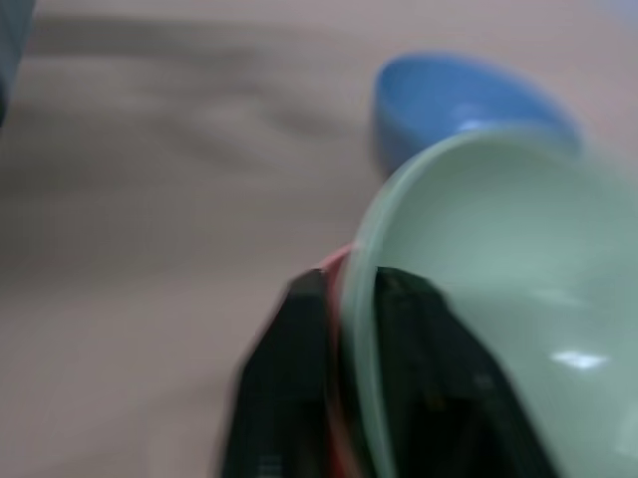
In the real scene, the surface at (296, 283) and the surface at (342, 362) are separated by two centimetres, point to point.
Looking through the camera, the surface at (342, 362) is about seven centimetres away.
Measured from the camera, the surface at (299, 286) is eight centimetres away.
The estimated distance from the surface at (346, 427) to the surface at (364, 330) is two centimetres.
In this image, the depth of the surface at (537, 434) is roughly six centimetres.
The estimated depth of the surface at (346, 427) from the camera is seven centimetres.
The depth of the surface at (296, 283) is eight centimetres.
